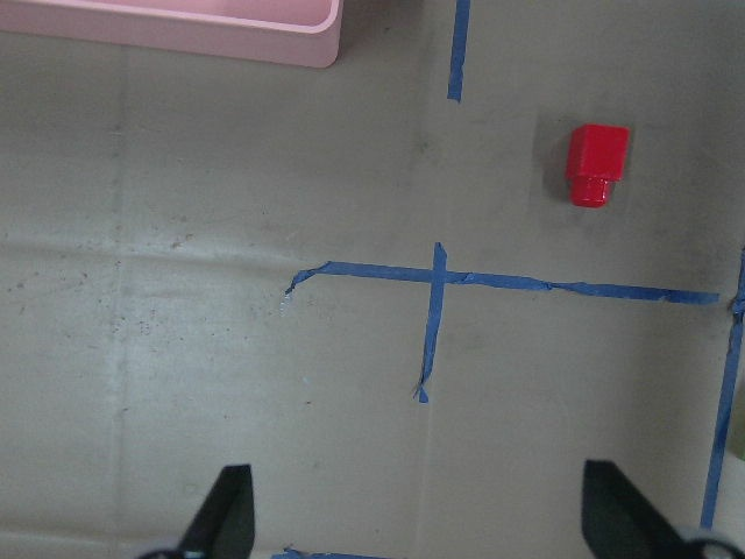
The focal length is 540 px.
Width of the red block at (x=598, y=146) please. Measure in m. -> Around 0.037 m, I'd say.
